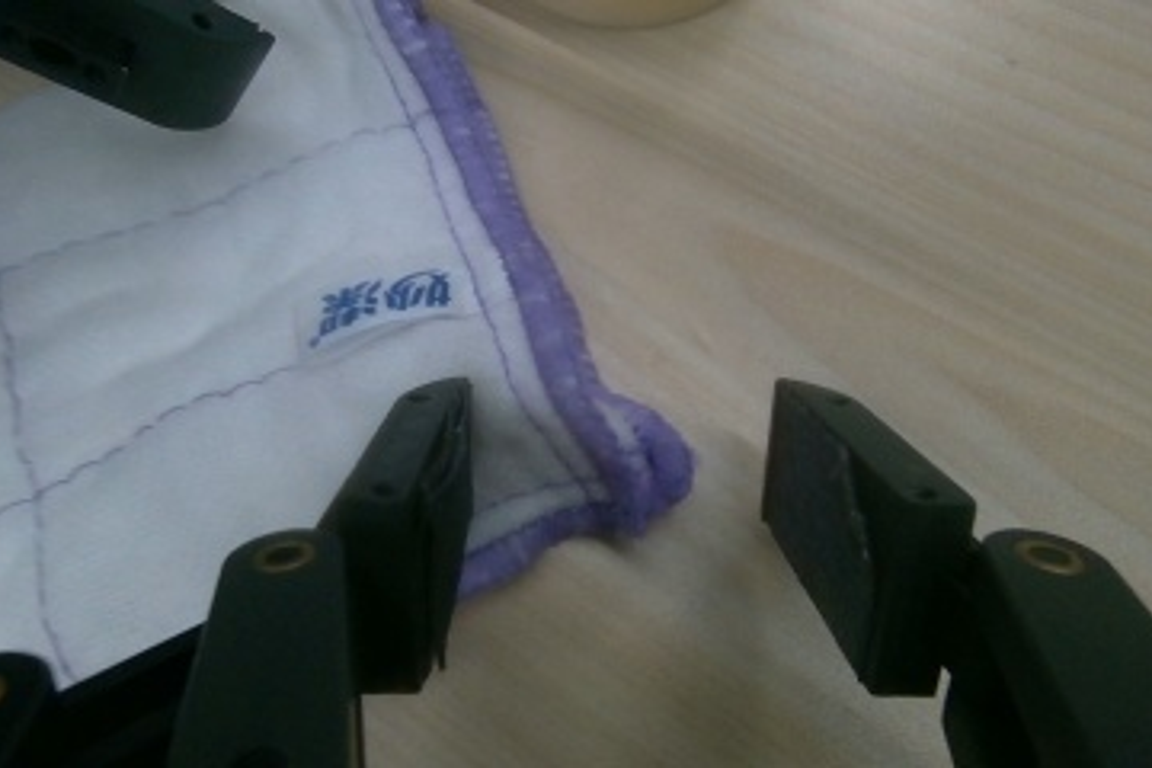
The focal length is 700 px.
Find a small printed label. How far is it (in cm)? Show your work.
Position in the image: (427, 296)
Opposite edges: (303, 324), (465, 285)
Size in the image = sqrt((465 - 303)^2 + (324 - 285)^2) = 167 px
True size: about 3.0 cm
Distance = focal length * true size / size in the image = 700 * 3.0 / 167 = 12.6 cm
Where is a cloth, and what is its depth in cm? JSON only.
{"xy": [174, 299], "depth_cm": 12.9}
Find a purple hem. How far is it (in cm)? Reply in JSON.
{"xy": [648, 488], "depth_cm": 11.1}
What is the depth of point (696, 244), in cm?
13.1
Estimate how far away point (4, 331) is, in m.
0.130
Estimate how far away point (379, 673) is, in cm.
6.9
